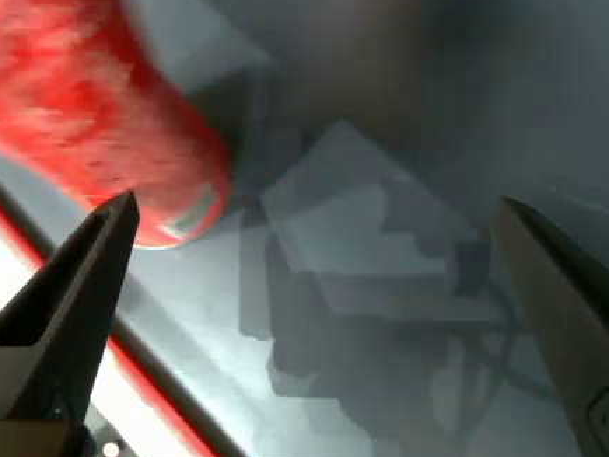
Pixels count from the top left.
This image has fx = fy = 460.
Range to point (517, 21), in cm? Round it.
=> ~26 centimeters
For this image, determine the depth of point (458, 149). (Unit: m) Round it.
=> ~0.25 meters
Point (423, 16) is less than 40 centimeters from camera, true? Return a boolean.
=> true
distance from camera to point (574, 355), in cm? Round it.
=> ~9 centimeters
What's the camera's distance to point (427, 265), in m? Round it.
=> ~0.23 meters
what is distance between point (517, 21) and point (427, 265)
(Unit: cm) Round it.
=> ~15 centimeters
